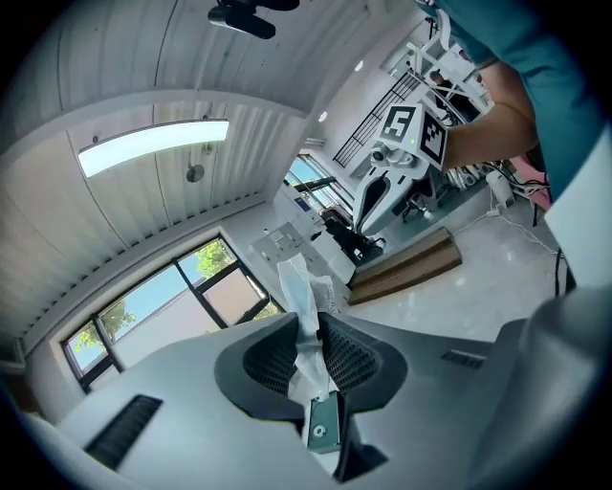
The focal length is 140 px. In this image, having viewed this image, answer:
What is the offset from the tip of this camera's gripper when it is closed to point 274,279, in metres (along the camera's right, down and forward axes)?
(-0.512, 0.564, 2.194)

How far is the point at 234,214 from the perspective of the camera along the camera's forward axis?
2.89 meters

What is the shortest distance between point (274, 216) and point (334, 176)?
17.577 feet

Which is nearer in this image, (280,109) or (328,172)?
(280,109)

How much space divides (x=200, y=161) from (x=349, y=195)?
664.3 centimetres

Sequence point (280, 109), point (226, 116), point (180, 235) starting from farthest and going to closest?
point (180, 235) → point (280, 109) → point (226, 116)

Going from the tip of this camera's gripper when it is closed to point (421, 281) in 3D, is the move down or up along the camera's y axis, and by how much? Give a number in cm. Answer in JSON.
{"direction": "down", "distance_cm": 48.7}

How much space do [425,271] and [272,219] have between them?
310.1 centimetres

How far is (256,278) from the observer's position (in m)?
2.78

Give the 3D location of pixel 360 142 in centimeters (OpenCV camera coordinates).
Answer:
(297.5, -540.4, 660.1)

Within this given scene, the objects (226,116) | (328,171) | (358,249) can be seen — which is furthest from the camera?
(328,171)

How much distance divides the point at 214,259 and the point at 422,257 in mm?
3629

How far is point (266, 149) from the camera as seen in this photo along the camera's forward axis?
229.8 cm

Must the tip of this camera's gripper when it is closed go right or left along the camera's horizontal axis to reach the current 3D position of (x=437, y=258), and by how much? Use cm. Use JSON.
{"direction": "right", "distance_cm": 177.3}

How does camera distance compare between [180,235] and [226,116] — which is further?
[180,235]

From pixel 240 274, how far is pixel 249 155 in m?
2.21

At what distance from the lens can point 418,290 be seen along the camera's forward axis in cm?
157.5

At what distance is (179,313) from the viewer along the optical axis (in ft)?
5.89

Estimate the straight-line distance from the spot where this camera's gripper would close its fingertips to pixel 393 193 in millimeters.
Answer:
183

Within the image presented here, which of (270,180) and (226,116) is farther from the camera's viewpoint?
(270,180)

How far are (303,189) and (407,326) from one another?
16.866ft

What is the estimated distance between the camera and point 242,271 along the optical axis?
274.9 cm

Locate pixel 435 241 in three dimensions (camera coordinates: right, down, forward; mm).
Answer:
(1888, -11, 1689)

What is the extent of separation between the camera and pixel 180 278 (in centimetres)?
206.3

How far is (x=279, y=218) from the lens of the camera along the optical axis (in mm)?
3478

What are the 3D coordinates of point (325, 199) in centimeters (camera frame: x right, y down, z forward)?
(81.4, -175.5, 574.3)

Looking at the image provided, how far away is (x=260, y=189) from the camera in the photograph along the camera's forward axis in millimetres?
3296
